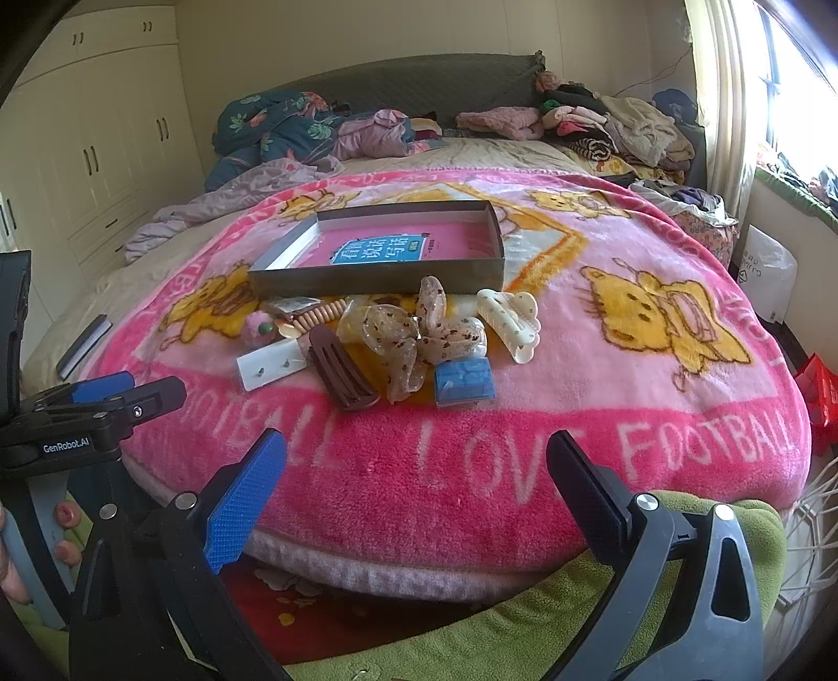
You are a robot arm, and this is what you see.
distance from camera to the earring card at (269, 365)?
27.9 cm.
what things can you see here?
a bed, a pink blanket, a shallow box, hair clips, a bow, a white card with studs, a small blue item, piles of clothes, cupboards and a curtain.
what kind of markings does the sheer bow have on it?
dark brown spots
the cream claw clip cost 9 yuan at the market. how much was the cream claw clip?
9 yuan
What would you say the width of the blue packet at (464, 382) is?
4.2 cm.
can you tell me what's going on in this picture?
a gripper is held in front of a bed with a pink blanket, where some hair accessories and a shallow box are laid out.
